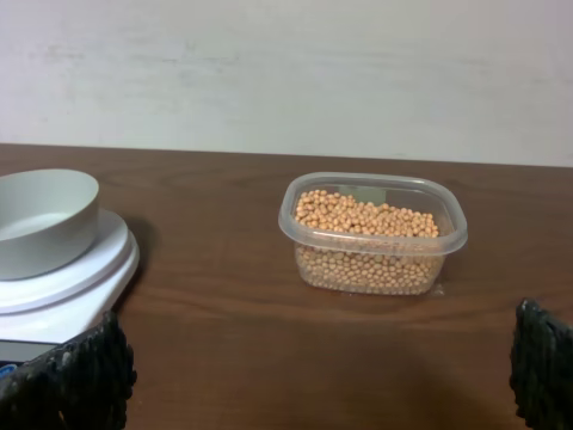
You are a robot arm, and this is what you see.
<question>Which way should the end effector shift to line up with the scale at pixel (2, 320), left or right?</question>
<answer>Left</answer>
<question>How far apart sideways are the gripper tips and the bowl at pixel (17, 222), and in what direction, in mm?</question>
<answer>Left 278 mm</answer>
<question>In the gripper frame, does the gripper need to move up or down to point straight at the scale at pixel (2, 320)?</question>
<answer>Down</answer>
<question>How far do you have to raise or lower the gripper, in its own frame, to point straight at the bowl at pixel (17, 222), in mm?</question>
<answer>Down 87 mm</answer>
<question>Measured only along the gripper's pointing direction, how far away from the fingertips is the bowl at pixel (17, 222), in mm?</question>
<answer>250 mm</answer>
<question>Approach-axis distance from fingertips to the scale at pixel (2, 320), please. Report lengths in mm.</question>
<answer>155 mm</answer>
